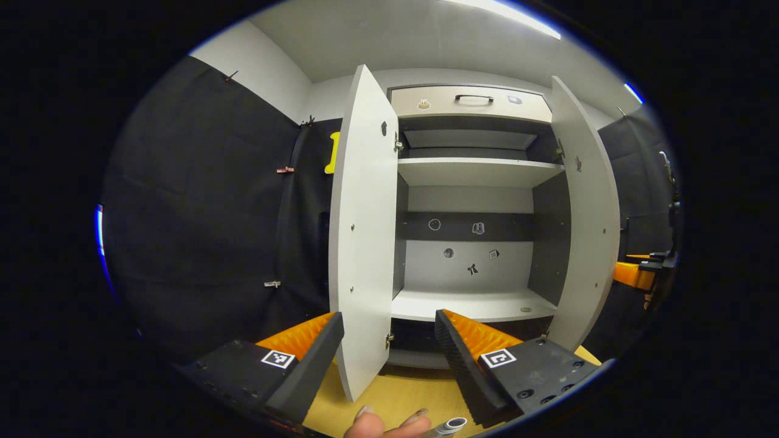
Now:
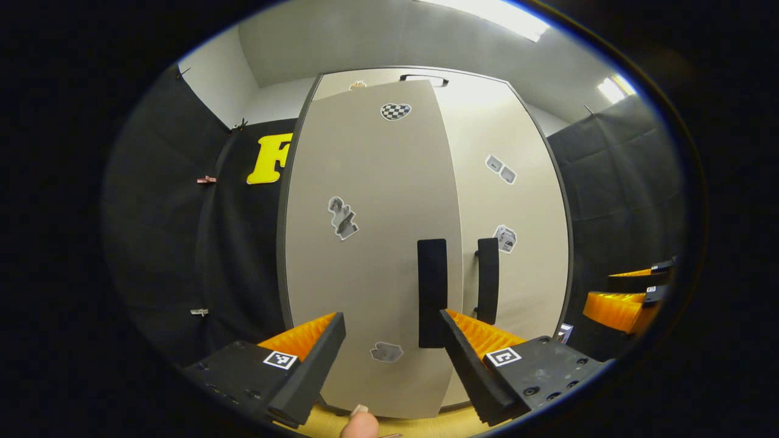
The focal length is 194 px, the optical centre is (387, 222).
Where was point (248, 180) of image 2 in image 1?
[326, 170]
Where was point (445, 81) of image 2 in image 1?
[491, 100]
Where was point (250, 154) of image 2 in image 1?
[323, 147]
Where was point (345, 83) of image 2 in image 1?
[413, 101]
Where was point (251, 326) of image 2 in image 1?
[318, 296]
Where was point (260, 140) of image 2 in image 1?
[332, 135]
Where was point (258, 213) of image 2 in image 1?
hidden
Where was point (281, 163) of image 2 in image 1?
hidden
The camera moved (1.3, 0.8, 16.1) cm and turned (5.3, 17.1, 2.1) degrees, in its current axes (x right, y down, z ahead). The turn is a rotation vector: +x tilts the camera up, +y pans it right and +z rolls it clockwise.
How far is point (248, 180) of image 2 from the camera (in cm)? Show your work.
Match in image 1: (326, 170)
Lens distortion: too large to triangulate
Estimated depth ~ 73.5 cm
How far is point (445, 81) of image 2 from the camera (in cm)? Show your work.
Match in image 1: (491, 100)
Lens distortion: too large to triangulate
Estimated depth ~ 33.9 cm
